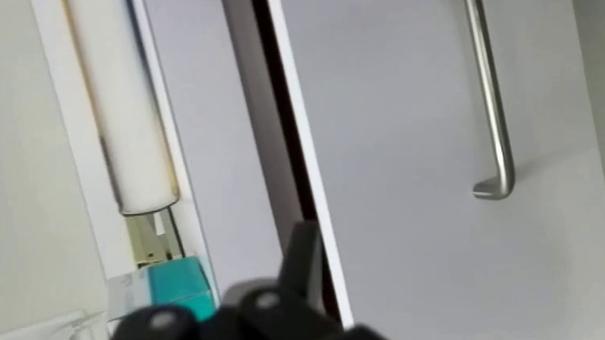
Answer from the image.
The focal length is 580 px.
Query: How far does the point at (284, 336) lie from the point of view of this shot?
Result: 10.4 cm.
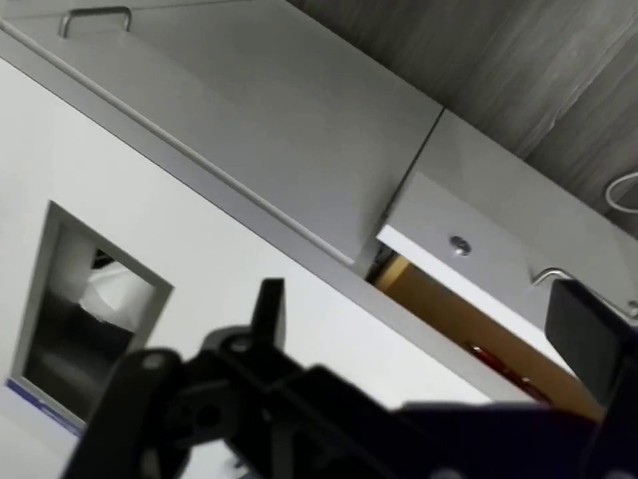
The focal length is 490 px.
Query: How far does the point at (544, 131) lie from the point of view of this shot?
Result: 109.3 cm.
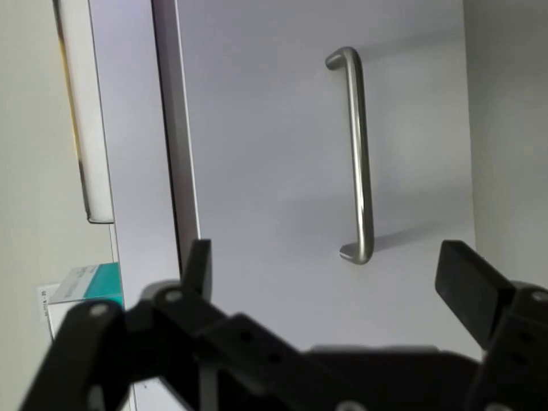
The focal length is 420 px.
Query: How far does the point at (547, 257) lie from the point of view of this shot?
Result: 32.2 cm.
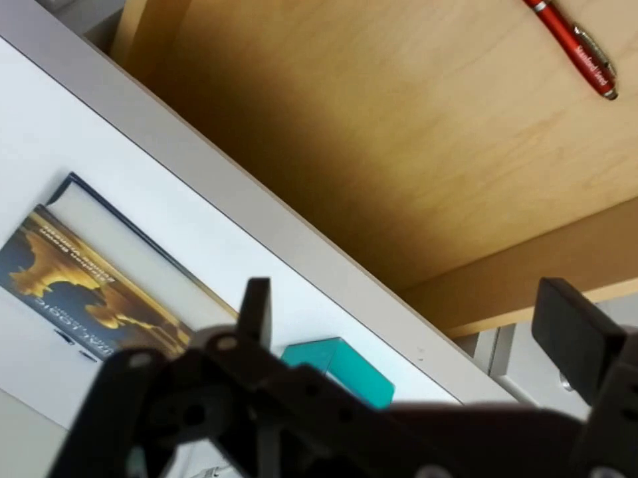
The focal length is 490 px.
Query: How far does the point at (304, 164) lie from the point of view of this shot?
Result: 48.3 cm.
